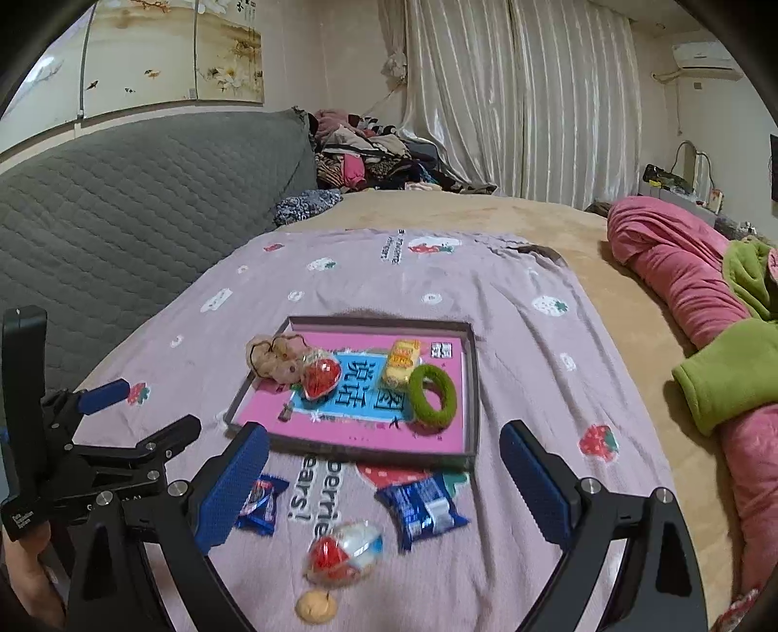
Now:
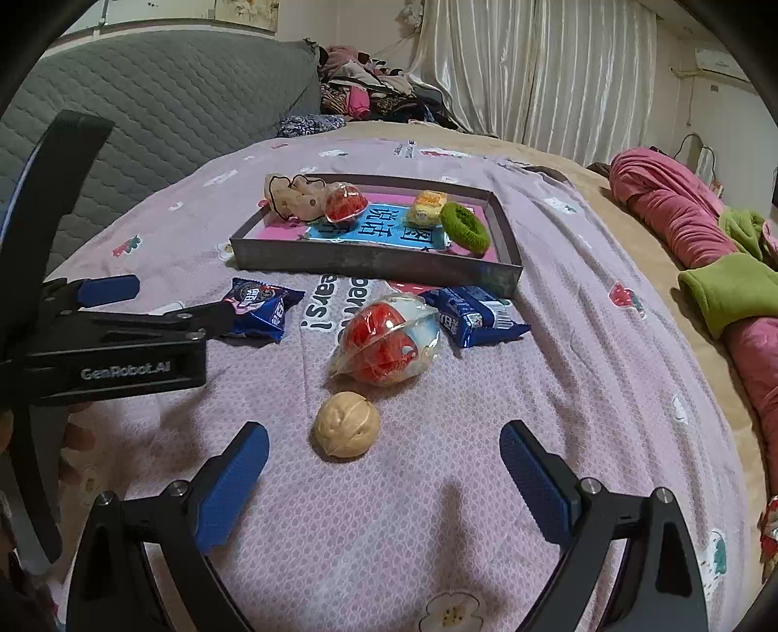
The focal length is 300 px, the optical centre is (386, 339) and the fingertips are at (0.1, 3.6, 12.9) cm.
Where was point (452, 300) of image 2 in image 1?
[401, 509]
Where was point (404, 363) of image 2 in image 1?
[351, 577]
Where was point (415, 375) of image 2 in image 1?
[363, 577]
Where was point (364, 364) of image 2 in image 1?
[323, 578]
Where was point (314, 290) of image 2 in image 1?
[297, 477]
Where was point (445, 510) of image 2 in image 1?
out of view
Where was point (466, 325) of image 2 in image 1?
[407, 534]
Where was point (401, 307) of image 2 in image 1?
[348, 545]
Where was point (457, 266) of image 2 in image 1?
[416, 457]
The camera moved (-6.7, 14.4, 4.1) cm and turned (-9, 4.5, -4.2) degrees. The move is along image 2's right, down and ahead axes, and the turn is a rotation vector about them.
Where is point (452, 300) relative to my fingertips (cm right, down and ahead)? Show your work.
Same point in image 1: (401, 509)
Lens distortion: too large to triangulate
Depth by eye: about 22.0 cm
Right of the camera: about 5.0 cm
Down from the camera: about -3.0 cm
From the fingertips = (right, down, depth) - fingertips = (5.0, -3.0, 22.0) - (0.1, 3.6, 12.9) = (4.9, -6.6, 9.1) cm
Is that point where the fingertips would close? no
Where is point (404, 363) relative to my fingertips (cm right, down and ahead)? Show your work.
Same point in image 1: (351, 577)
Lens distortion: too large to triangulate
Depth by eye: about 16.4 cm
Right of the camera = (x - centre x) * depth / focal length = (404 - 386) * 16.4 / 300 = 1.0 cm
Down from the camera = (y - centre y) * depth / focal length = (363 - 339) * 16.4 / 300 = 1.3 cm
From the fingertips = (right, down, depth) - fingertips = (1.0, 1.3, 16.4) - (0.1, 3.6, 12.9) = (0.9, -2.3, 3.5) cm
Is that point where the fingertips would close? no
